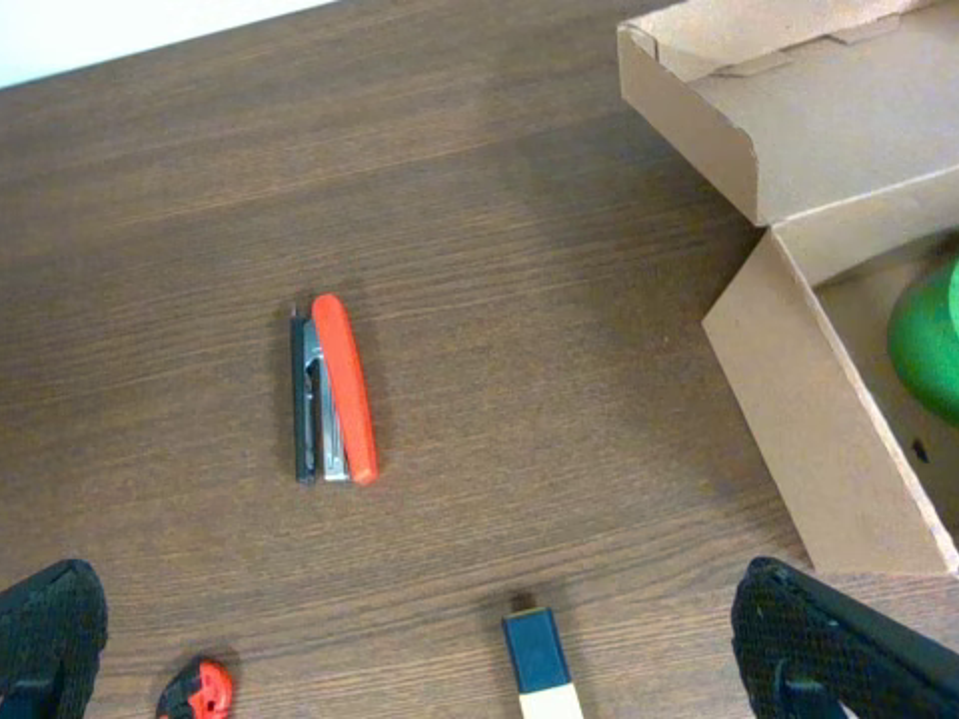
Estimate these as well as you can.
**Given the gripper's current pointing direction, how far ahead of the fingertips is the box at pixel 860,112, in inches?**
It's 9.6 inches.

**By how much, and which way, is the box at pixel 860,112 off to the side of the gripper, in inches?**
It comes to 7.8 inches right.

**Need the vertical delta between the gripper's pointing axis and the box at pixel 860,112 in gripper coordinates. I need it in inches.**
Move 1.8 inches up.

